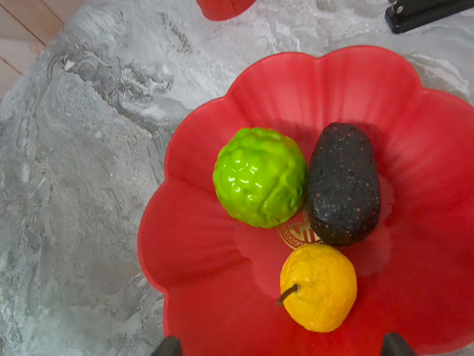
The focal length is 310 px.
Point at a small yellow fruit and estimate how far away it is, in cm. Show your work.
Position in the image: (318, 268)
Opposite edges: (295, 320), (340, 252)
Size in pixels = √((340 − 295)² + (320 − 252)²) = 82 px
Physical size ≈ 4.8 cm
Distance = focal length × physical size / size in pixels = 310 × 4.8 / 82 = 18.1 cm
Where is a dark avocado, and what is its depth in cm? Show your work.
Position in the image: (342, 178)
Opposite edges: (344, 123), (344, 245)
Size in pixels = 245 − 123 = 122 px
Physical size ≈ 8.4 cm
Distance = focal length × physical size / size in pixels = 310 × 8.4 / 122 = 21.3 cm
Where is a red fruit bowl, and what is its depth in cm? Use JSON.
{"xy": [432, 261], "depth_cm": 19.6}
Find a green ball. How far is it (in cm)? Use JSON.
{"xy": [260, 172], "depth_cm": 21.0}
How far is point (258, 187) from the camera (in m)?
0.211
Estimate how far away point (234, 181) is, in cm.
21.5
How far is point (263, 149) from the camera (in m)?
0.213
